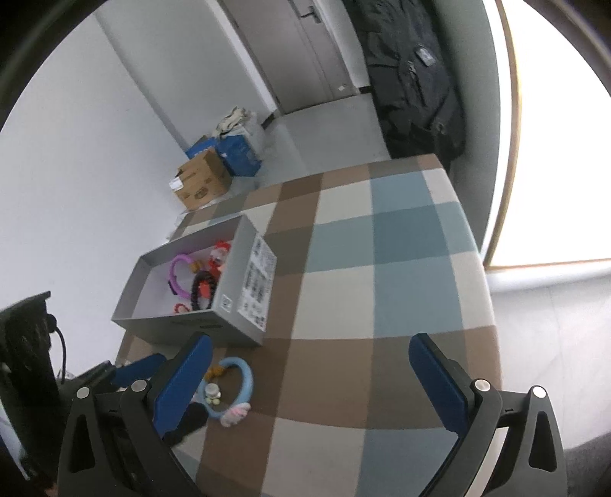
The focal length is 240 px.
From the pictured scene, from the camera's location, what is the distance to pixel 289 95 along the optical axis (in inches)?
76.45

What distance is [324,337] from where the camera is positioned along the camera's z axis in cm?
16.5

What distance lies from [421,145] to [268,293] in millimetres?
364

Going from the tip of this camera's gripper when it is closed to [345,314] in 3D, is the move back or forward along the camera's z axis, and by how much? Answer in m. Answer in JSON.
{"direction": "forward", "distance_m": 0.041}

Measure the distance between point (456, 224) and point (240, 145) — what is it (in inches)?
53.83

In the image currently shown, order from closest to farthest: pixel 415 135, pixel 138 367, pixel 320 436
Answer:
pixel 320 436 < pixel 138 367 < pixel 415 135

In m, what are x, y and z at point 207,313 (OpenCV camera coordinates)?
(-0.066, 0.030, 0.139)

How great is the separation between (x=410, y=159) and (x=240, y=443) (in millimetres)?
337

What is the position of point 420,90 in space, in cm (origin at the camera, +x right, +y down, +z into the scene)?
(17.4, -28.2, 27.0)

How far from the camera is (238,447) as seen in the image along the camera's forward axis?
13.0 centimetres

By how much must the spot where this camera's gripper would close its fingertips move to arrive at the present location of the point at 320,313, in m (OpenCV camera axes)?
(0.005, 0.000, 0.050)

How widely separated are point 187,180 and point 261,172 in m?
0.511

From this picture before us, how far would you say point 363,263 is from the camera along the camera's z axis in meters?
0.191

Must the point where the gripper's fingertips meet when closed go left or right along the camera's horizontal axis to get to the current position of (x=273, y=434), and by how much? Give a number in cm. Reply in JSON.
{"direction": "left", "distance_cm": 2.7}

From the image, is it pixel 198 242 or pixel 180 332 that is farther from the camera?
pixel 198 242

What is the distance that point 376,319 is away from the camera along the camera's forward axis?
158 millimetres

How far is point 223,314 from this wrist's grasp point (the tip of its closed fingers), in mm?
60

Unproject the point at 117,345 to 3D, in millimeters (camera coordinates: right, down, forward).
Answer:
(-862, 354, 736)

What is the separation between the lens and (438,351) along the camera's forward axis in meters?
0.084

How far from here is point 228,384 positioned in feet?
0.550

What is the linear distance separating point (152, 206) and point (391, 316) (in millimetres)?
1220

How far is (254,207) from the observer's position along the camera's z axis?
12.49 inches

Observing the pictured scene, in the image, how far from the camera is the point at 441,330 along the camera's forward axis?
134 mm

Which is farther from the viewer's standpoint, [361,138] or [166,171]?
[361,138]

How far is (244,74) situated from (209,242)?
2357 millimetres

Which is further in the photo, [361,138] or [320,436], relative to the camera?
[361,138]

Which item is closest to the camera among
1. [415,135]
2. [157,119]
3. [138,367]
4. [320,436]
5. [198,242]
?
[320,436]
